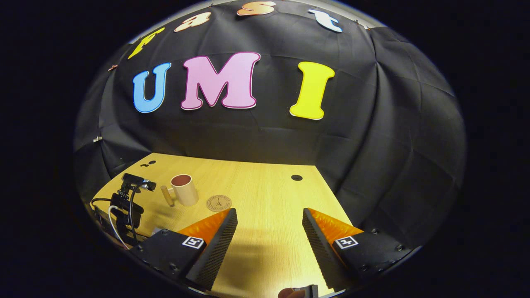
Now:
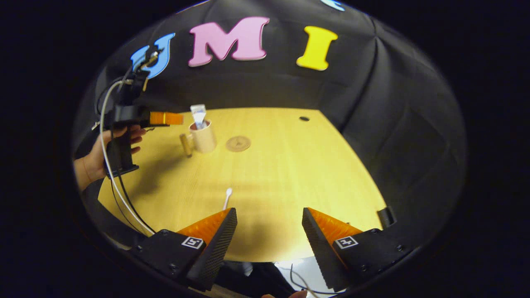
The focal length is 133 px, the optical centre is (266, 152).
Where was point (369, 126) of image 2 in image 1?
[370, 178]
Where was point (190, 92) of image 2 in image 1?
[183, 137]
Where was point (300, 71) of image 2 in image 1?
[294, 123]
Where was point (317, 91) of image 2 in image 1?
[313, 144]
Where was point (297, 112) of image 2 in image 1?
[291, 169]
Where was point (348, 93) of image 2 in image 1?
[347, 143]
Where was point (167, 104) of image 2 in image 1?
[162, 143]
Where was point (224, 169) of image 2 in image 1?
hidden
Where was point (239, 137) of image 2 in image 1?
[220, 197]
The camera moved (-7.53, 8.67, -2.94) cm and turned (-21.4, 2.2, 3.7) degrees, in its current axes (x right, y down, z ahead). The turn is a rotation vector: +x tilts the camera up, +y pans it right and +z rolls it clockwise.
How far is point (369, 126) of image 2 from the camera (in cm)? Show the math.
In image 1: (370, 178)
Lens distortion: too large to triangulate
Depth ~ 59.6 cm
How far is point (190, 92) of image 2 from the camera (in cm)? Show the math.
In image 1: (183, 137)
Lens distortion: too large to triangulate
Depth ~ 54.5 cm
